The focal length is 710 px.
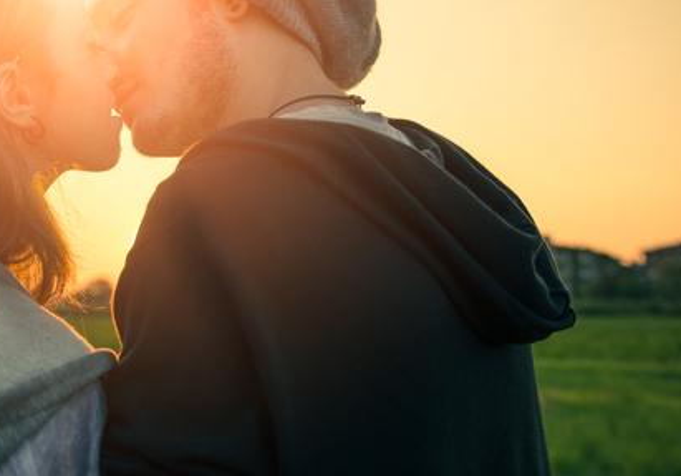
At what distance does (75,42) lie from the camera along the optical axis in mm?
1688

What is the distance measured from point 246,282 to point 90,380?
0.37 meters

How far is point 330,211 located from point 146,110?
4.01 ft

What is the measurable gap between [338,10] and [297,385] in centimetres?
129

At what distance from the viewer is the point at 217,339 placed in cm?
128

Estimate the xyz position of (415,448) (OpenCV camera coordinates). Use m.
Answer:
(0.13, 0.37, 1.29)

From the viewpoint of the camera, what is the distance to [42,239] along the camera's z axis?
5.04 feet

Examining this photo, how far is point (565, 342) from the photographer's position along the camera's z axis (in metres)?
31.6

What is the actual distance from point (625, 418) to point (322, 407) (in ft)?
44.1

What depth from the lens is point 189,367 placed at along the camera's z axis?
49.4 inches

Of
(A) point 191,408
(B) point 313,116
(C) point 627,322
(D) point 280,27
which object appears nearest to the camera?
(A) point 191,408

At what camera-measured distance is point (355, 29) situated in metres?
2.16

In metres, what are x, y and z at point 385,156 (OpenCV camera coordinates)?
(0.08, -0.16, 1.38)

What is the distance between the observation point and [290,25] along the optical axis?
2.05 m

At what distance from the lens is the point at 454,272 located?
1.37 metres

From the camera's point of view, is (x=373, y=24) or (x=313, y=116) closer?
(x=313, y=116)

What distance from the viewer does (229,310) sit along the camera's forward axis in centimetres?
128

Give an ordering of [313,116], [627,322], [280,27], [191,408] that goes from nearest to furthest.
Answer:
[191,408]
[313,116]
[280,27]
[627,322]

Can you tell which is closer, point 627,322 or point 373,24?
point 373,24

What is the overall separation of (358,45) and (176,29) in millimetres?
572

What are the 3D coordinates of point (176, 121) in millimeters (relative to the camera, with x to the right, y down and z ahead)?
(-539, -382, 2266)

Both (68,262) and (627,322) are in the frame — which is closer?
(68,262)

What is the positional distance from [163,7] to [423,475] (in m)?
1.59
